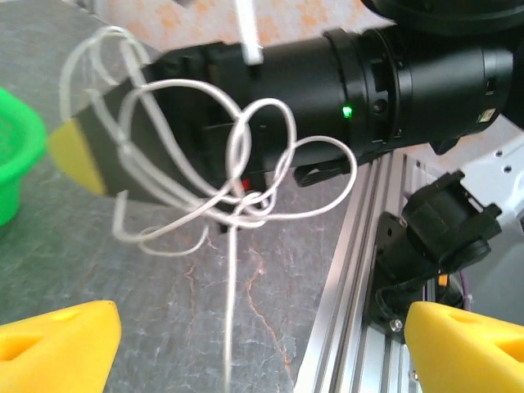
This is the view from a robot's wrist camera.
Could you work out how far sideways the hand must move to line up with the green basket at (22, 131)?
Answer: 0.207 m left.
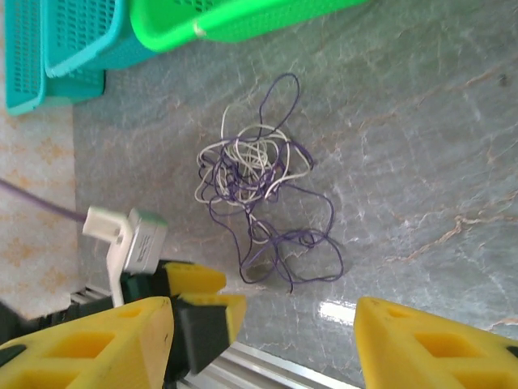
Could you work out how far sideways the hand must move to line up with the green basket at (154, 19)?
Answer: 0.104 m left.
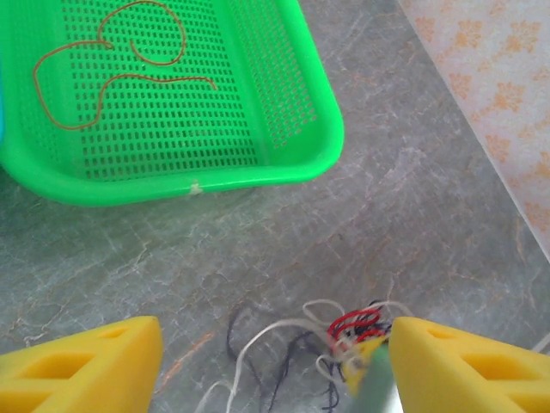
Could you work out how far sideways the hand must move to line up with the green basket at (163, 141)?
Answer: 0.111 m left.
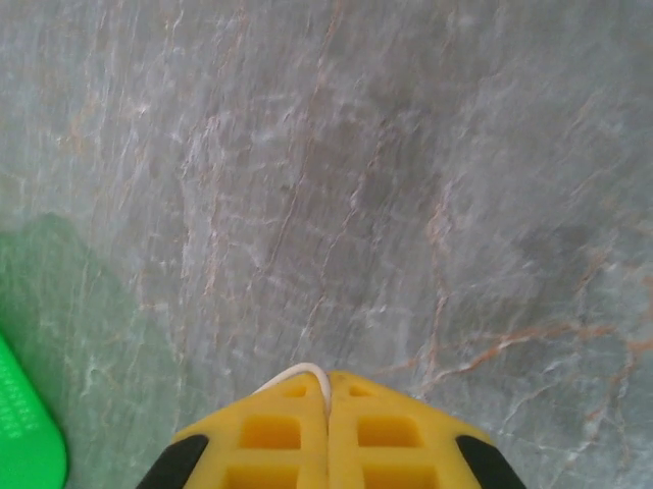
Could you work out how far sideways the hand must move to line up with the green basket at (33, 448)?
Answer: 0.202 m left.
